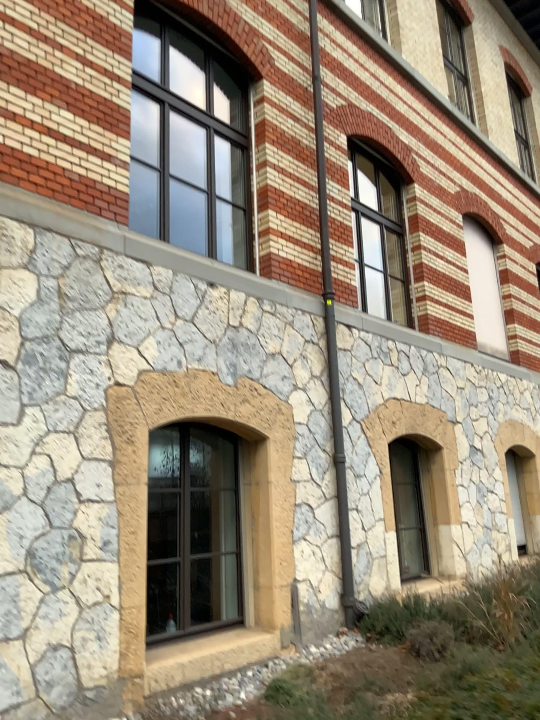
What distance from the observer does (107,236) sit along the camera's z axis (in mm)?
4566

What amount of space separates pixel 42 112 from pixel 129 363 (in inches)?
77.7

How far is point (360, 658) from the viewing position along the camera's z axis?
4.59 metres

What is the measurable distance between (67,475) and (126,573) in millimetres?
810

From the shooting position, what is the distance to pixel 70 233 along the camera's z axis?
4340 millimetres

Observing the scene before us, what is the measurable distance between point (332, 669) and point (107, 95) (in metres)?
4.85

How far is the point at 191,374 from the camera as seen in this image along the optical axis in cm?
493

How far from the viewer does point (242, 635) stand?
4918mm

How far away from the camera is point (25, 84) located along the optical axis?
4.37 m

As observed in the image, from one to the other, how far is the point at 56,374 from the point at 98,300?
676mm

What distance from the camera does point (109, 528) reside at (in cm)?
409

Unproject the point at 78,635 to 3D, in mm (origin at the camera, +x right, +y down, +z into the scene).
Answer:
(-1209, 1802, 3783)

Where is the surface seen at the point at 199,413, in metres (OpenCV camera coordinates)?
(-0.56, 0.50, 4.84)

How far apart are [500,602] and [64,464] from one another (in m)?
3.30

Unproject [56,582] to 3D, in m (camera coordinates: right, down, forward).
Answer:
(-1.34, 1.45, 3.75)

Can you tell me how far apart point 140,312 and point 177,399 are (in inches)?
29.5

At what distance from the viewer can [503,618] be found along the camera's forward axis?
14.3 ft

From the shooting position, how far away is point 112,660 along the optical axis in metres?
3.91
